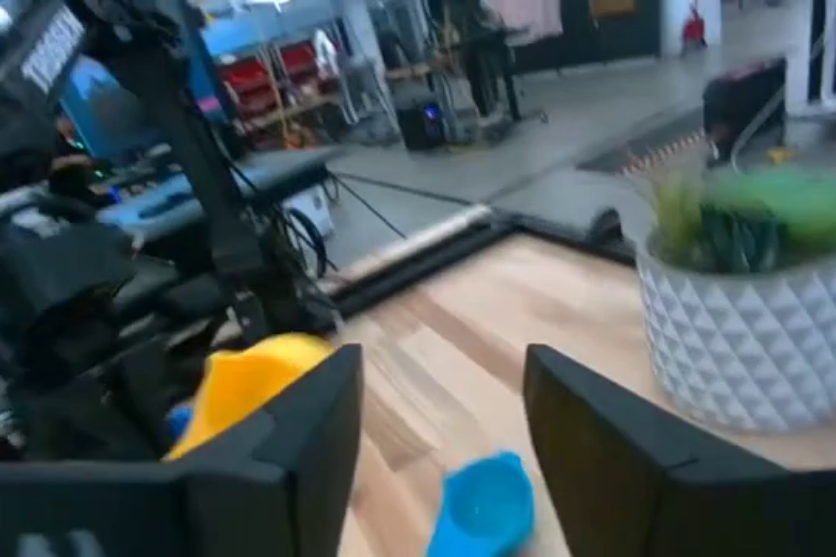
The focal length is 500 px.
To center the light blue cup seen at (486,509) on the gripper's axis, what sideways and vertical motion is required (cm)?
right by 4.9 centimetres and down by 21.3 centimetres
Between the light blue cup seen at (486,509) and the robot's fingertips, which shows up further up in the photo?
the robot's fingertips
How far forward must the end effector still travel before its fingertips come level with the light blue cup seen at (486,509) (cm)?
approx. 17.3 centimetres
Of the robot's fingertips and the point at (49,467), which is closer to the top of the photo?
the robot's fingertips
